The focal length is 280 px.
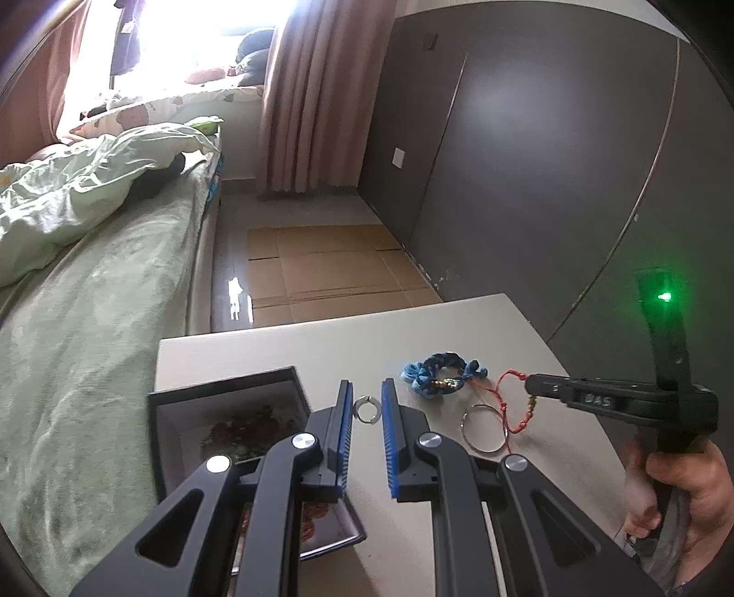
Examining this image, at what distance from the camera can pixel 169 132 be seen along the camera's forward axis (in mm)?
439

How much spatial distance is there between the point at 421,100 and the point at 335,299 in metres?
0.937

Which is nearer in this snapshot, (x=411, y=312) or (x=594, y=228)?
(x=411, y=312)

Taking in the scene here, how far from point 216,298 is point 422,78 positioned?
1.239m

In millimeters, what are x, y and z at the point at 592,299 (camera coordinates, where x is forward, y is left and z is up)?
(517, -542, 37)

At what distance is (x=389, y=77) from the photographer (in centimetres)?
108.7

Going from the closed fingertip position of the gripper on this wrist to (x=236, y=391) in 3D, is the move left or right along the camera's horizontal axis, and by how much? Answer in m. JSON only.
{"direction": "left", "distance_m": 0.085}

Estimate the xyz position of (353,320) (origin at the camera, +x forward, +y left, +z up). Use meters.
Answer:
(0.301, 0.015, -0.006)

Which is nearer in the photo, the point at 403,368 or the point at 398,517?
the point at 398,517

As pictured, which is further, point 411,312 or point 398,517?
point 411,312

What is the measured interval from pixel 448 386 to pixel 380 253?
1.057m

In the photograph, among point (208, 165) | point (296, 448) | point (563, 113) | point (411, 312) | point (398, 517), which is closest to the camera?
point (296, 448)

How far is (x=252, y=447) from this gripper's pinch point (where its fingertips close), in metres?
0.098

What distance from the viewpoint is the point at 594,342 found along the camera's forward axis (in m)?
0.520

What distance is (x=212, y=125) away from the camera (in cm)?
82.0

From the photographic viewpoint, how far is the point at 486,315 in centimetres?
34.8

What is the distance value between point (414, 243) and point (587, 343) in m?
0.848

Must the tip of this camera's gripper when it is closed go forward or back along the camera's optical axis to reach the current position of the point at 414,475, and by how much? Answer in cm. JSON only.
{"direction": "back", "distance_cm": 6.6}

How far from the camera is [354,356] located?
26.9 cm

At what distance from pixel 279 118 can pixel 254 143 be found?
236 mm

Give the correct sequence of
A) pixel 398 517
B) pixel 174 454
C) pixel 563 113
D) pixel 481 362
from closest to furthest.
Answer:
pixel 174 454 < pixel 398 517 < pixel 481 362 < pixel 563 113

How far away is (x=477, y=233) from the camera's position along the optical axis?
856mm

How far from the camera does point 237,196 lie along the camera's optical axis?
1.429 m

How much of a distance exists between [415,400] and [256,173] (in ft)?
4.954

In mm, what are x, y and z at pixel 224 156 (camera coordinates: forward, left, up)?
(1248, 802, 886)

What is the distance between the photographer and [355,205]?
1.561 metres

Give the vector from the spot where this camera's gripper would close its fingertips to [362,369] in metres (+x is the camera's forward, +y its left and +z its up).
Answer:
(0.129, 0.004, -0.017)
